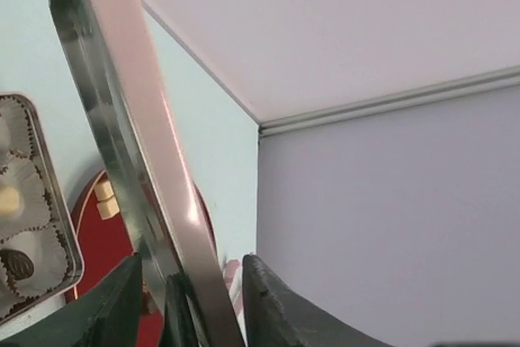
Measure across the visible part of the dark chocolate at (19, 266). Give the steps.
Actual size ~ 3.1 cm
Edge pixels: (10, 249), (26, 279)
Size in the image = sqrt((26 - 10)**2 + (279 - 249)**2) = 34 px
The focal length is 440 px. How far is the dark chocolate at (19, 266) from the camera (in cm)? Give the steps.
Distance = focal length * actual size / size in the image = 440 * 3.1 / 34 = 40.1 cm
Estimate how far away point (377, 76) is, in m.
0.833
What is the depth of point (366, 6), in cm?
65.3
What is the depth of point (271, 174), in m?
1.013
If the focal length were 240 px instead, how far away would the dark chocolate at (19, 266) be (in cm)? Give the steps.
Distance = focal length * actual size / size in the image = 240 * 3.1 / 34 = 21.9 cm
